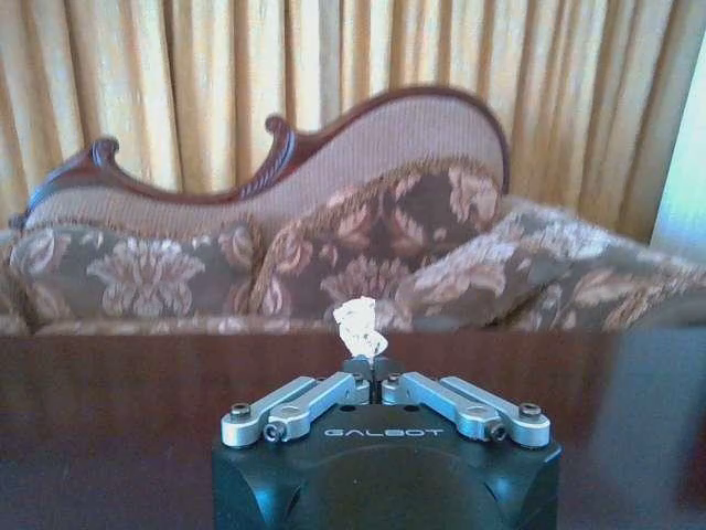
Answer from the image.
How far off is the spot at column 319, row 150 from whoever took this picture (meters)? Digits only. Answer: 1.46
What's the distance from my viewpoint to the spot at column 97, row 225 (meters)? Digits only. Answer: 1.28
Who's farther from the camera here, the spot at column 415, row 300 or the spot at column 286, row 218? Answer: spot at column 286, row 218
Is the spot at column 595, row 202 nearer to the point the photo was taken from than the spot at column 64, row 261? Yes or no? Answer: No
